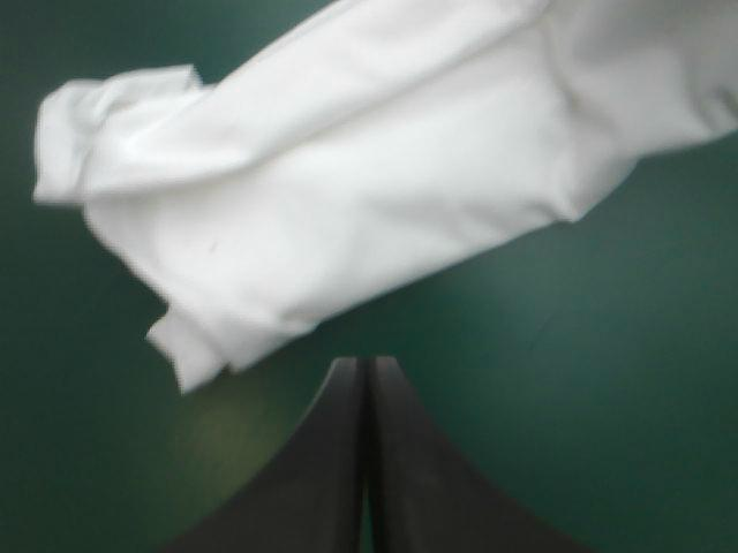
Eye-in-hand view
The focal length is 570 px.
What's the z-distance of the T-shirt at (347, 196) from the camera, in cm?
approx. 27.7 cm
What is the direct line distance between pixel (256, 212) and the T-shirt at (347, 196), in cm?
approx. 4.7 cm
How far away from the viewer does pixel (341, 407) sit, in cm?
approx. 9.4 cm
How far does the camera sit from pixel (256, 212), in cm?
approx. 28.6 cm
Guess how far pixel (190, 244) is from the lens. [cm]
approx. 29.1 cm
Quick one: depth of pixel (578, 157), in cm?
approx. 26.8 cm
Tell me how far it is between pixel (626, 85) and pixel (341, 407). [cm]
approx. 23.7 cm
